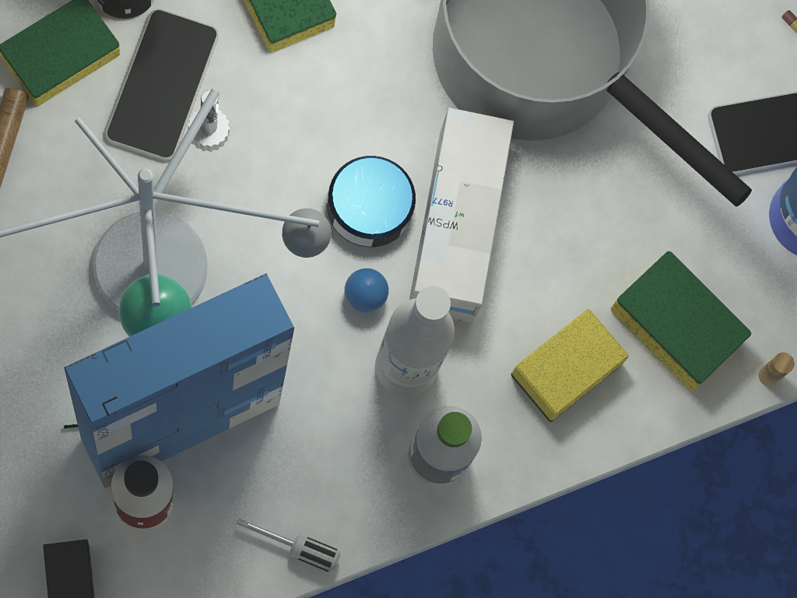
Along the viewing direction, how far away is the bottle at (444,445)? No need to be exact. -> Roughly 188 cm
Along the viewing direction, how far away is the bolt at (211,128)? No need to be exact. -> Roughly 191 cm
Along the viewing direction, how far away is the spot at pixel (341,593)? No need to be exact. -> Roughly 274 cm
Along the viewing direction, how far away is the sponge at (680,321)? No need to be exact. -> Roughly 201 cm
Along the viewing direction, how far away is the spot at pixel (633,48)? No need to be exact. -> Roughly 204 cm
